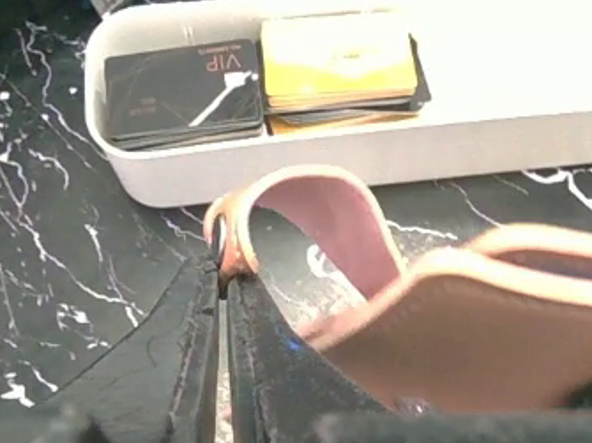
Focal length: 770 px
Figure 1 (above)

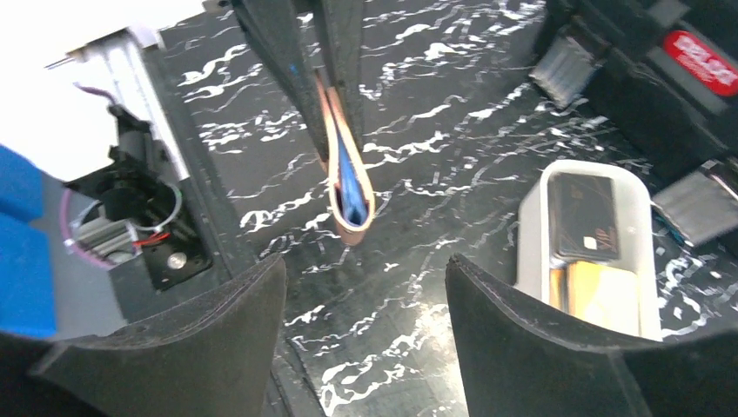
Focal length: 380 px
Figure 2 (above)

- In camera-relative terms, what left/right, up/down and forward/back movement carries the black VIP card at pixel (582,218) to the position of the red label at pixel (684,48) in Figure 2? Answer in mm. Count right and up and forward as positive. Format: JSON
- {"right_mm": 96, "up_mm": 167, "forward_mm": -8}
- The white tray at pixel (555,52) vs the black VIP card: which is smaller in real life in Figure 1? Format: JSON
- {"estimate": "black VIP card"}
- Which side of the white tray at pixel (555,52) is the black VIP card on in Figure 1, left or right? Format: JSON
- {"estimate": "left"}
